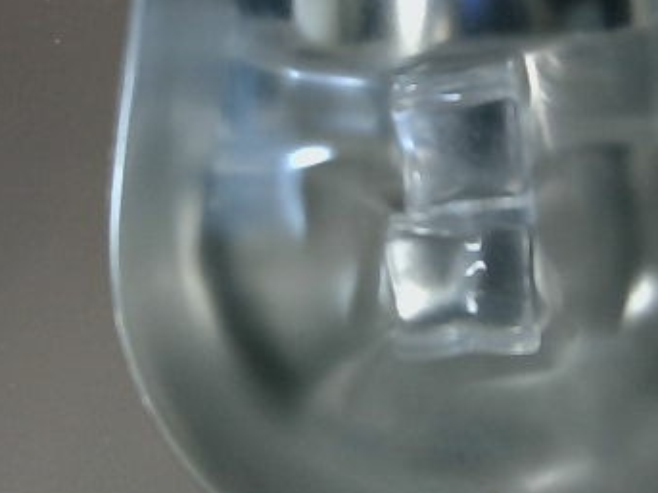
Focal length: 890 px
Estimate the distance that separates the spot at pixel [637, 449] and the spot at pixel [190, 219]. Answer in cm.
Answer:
That's roughly 10.9 centimeters.
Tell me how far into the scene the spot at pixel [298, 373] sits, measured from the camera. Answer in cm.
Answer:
I'd say 19.5 centimeters.
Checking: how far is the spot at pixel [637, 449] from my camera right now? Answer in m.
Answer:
0.182 meters from the camera.
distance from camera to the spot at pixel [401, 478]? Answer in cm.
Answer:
The camera is 17.3 centimeters from the spot at pixel [401, 478].
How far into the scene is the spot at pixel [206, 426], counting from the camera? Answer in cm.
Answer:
About 17.6 centimeters from the camera.
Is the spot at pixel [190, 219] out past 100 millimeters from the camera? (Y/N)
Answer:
Y
